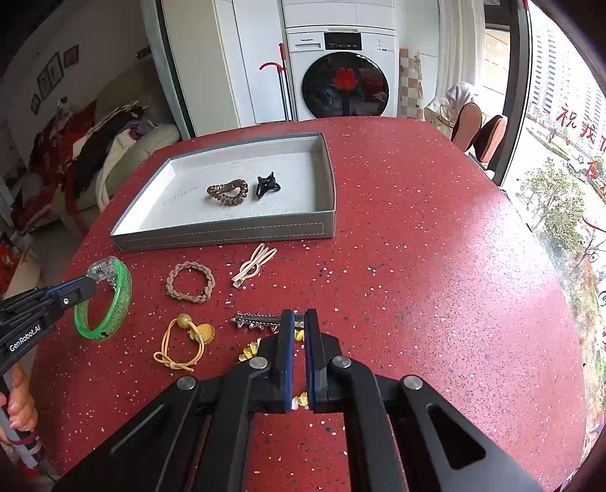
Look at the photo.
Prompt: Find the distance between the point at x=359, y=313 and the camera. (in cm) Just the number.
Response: 18.4

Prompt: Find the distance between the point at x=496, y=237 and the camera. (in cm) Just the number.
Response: 21.2

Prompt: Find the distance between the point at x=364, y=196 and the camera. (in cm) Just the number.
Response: 27.9

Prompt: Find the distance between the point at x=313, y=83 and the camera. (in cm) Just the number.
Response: 102.0

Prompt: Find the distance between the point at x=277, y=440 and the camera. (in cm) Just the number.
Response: 12.6

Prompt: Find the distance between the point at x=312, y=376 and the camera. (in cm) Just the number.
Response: 7.2

